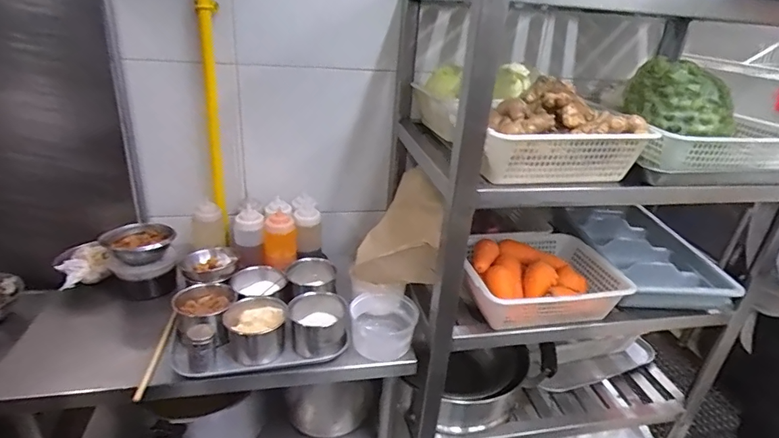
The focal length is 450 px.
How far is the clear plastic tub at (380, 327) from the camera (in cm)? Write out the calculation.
Edge pixels: (350, 314), (419, 314)
Real size ≈ 14.8 cm
Apparent size = 419 - 350 = 69 px
Depth = focal length · real size / apparent size = 450 · 14.8 / 69 = 96.5 cm
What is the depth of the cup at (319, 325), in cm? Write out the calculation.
Edge pixels: (318, 292), (318, 357)
Real size ≈ 13.9 cm
Apparent size = 357 - 292 = 65 px
Depth = focal length · real size / apparent size = 450 · 13.9 / 65 = 96.2 cm
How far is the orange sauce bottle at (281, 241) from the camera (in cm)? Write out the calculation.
Edge pixels: (281, 211), (281, 270)
Real size ≈ 13.8 cm
Apparent size = 270 - 211 = 59 px
Depth = focal length · real size / apparent size = 450 · 13.8 / 59 = 105.3 cm
